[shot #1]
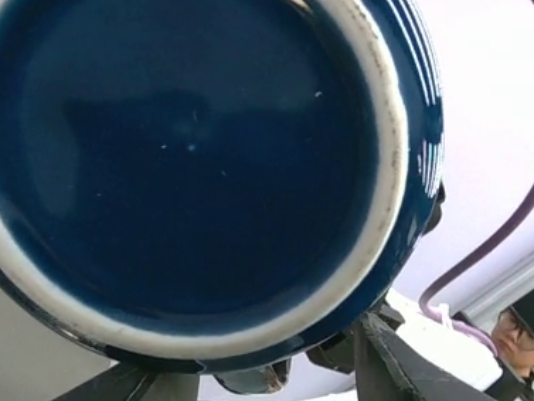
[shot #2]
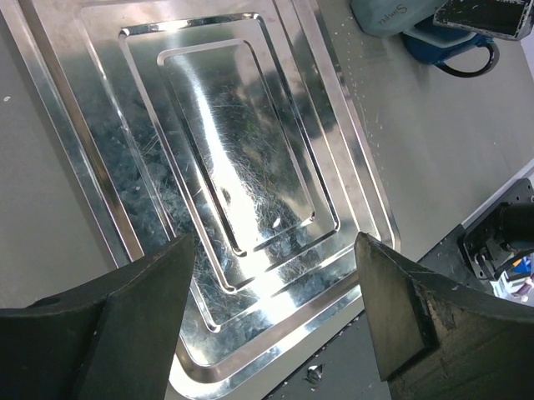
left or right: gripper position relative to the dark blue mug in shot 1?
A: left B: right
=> B
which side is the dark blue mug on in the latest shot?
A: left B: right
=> B
